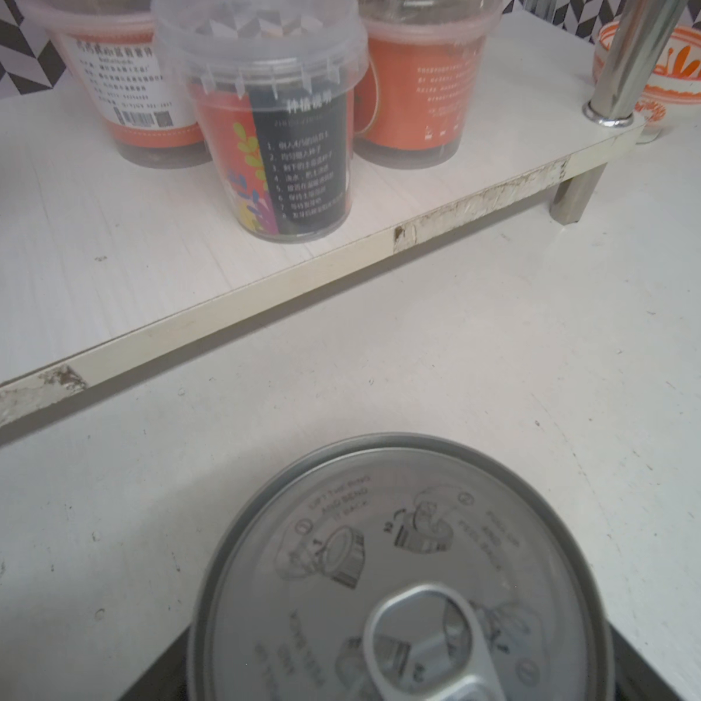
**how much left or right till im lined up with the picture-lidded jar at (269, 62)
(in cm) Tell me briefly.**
Just about 3.2 centimeters left.

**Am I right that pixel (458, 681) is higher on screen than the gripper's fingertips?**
No.

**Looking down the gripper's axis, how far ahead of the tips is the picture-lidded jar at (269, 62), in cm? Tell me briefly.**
The picture-lidded jar at (269, 62): 8.4 centimeters.

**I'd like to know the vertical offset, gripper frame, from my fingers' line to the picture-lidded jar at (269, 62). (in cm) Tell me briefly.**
Nudge it 11.3 centimeters up.

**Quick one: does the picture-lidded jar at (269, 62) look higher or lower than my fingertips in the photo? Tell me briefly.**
In the photo, the picture-lidded jar at (269, 62) appears higher than the fingertips.

